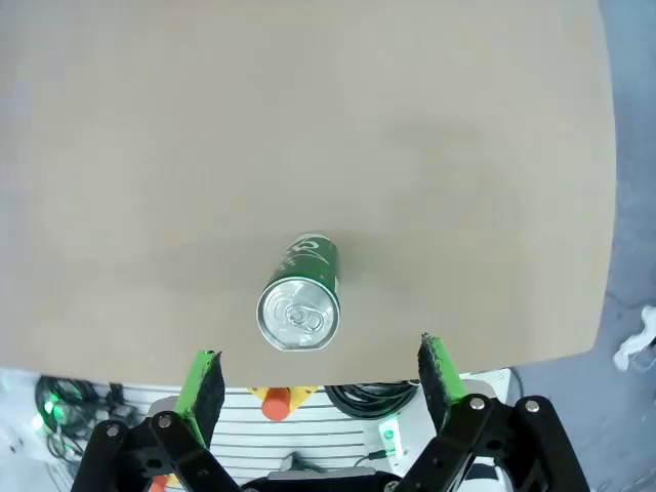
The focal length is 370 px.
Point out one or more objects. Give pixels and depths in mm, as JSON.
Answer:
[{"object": "can", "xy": [300, 303], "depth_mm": 224}]

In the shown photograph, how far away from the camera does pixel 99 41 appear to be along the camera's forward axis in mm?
303

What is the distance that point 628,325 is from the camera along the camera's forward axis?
1303mm

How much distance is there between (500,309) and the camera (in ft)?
1.194

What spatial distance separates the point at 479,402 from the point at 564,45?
391mm

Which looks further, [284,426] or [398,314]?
[284,426]

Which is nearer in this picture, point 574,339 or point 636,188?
point 574,339

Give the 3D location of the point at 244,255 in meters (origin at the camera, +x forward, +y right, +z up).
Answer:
(0.358, -0.081, -0.002)

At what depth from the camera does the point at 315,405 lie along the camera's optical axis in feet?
1.824

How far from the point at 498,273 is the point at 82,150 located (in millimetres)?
466

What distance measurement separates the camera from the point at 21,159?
0.337m

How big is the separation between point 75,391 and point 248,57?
0.658 m

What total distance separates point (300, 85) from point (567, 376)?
1694mm

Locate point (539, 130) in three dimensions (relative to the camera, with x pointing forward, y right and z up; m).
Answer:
(0.317, 0.215, 0.124)

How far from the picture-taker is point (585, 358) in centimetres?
134.6

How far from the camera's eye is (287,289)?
224mm

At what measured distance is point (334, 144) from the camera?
0.329 metres

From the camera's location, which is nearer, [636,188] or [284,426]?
[284,426]
